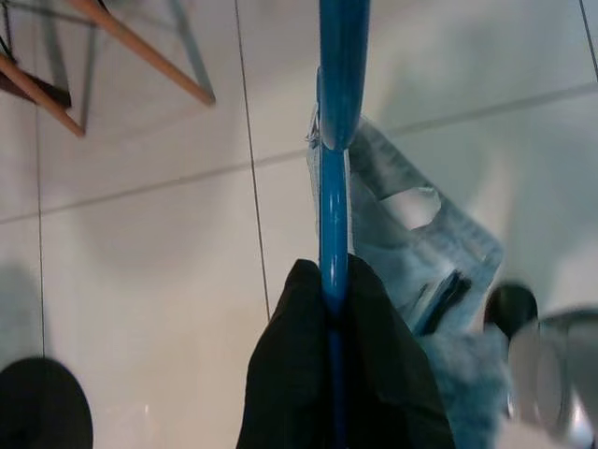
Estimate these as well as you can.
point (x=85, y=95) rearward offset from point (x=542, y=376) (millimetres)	569
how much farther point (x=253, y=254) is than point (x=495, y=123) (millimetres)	125
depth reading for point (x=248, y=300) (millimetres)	724
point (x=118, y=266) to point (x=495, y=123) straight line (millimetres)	797
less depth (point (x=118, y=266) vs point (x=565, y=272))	point (x=565, y=272)
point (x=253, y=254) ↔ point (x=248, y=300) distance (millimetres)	87
